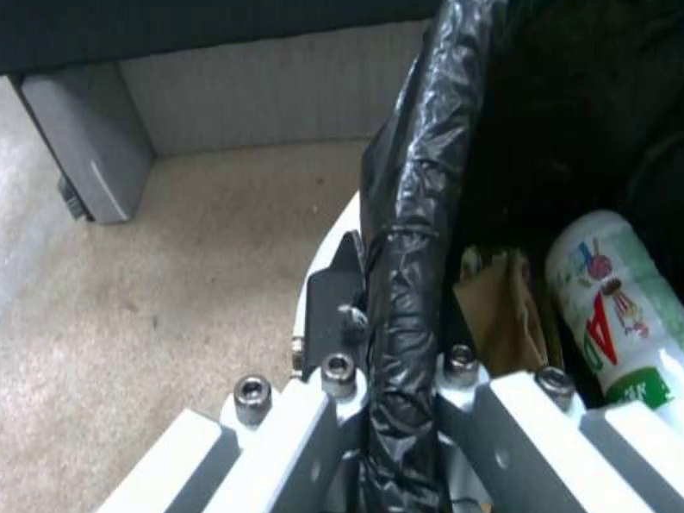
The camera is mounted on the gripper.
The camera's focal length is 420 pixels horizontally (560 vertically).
Which is closer to the camera if you compare the point at x=630, y=60 and the point at x=251, y=34? Tell me briefly. Answer: That's the point at x=630, y=60.
Find the depth of the point at x=545, y=105. A rough figure will do. Tell me briefly. Answer: I'd estimate 18 centimetres.
Tell me the distance from the viewpoint to the point at x=39, y=238. A rough figure will do. Tell me briefly. Answer: Around 59 centimetres.
Depth reading at the point at x=220, y=134? A rough figure will do. Tell me briefly. Answer: It's roughly 63 centimetres from the lens.
Can you estimate how far the point at x=52, y=473 is from the point at x=220, y=134? A rough figure will do. Tell me briefly. Answer: 40 centimetres or so.
Depth reading at the point at x=52, y=473? A rough figure will do. Tell me briefly. Answer: About 40 centimetres from the camera.
